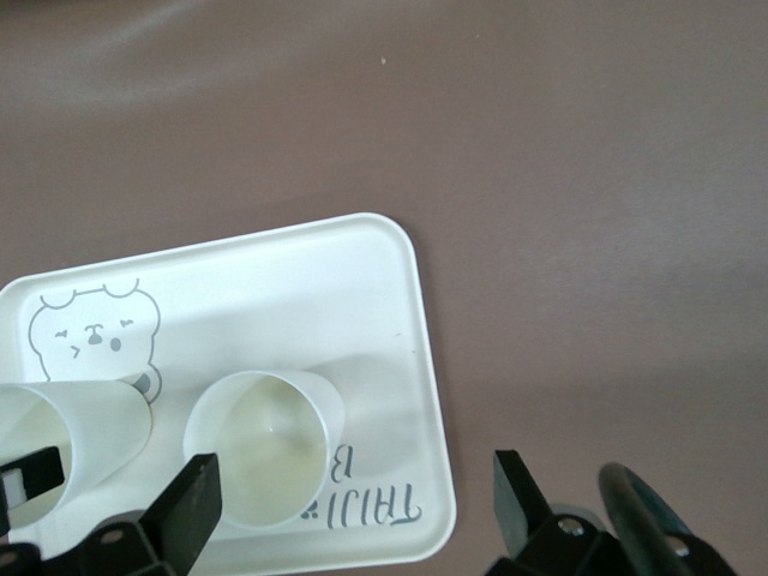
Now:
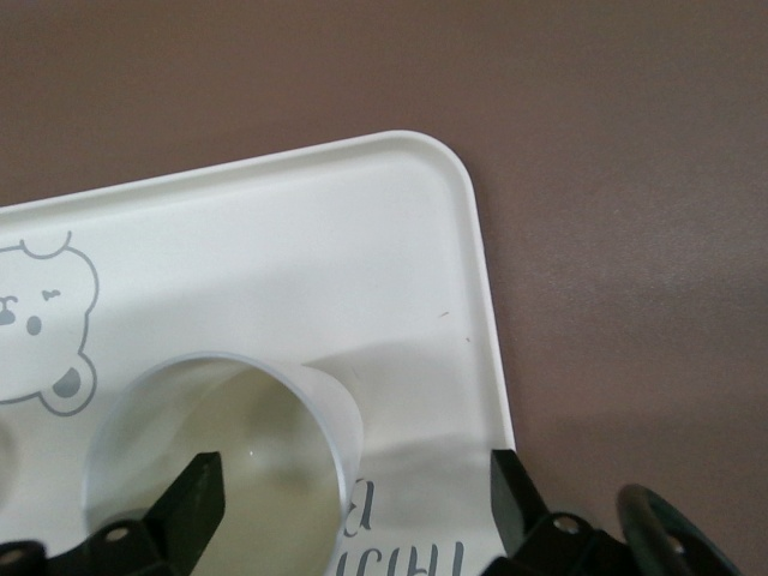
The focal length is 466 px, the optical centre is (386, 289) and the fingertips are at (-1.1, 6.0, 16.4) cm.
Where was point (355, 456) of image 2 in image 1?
[338, 430]
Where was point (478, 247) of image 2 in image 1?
[418, 292]
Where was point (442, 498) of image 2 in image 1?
[397, 455]
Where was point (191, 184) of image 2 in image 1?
[222, 247]
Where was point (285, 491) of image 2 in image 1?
[293, 453]
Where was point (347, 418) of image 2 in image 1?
[333, 405]
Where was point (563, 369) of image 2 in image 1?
[476, 369]
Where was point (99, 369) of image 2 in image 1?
[162, 373]
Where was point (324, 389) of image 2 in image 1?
[318, 386]
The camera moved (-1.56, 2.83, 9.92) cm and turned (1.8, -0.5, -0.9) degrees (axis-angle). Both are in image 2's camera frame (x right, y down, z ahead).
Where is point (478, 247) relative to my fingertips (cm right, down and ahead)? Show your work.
In image 1: (418, 292)
Lens distortion: small
Without the rotation = (418, 292) rotated by (-1.8, 0.5, 0.9) degrees = (422, 307)
Parallax in y = 307 - 247 = 60 px
Pixels from centre = 307 - 289 = 18 px
Depth = (focal length × move down - pixels from centre × move ahead) / parallax = (466 × 2.83 - 18 × 9.92) / 60 = (1318.78 - 178.56) / 60 = 1140.22 / 60 = 19.0 cm
Right of the camera = (x - centre x) × depth / focal length = (478 - 386) × 19.0 / 466 = 3.8 cm
Down from the camera = (y - centre y) × depth / focal length = (247 - 289) × 19.0 / 466 = -1.7 cm
From the fingertips = (right, down, depth) - fingertips = (3.8, -1.7, 19.0) - (-1.1, 6.0, 16.4) = (4.9, -7.7, 2.6) cm
Between the fingers? no
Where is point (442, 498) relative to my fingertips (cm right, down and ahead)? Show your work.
In image 1: (397, 455)
Lens distortion: small
Without the rotation = (397, 455) rotated by (-1.8, 0.5, 0.9) degrees = (398, 472)
Parallax in x = 398 - 442 = -44 px
Pixels from centre = 398 - 386 = 12 px
Depth = (focal length × move right - pixels from centre × move ahead) / parallax = (466 × (-1.56) - 12 × 9.92) / (-44) = (-726.96 - 119.04) / (-44) = -846 / (-44) = 19.2 cm
Right of the camera = (x - centre x) × depth / focal length = (442 - 386) × 19.2 / 466 = 2.3 cm
Down from the camera = (y - centre y) × depth / focal length = (498 - 289) × 19.2 / 466 = 8.6 cm
From the fingertips = (right, down, depth) - fingertips = (2.3, 8.6, 19.2) - (-1.1, 6.0, 16.4) = (3.4, 2.6, 2.8) cm
Between the fingers? no
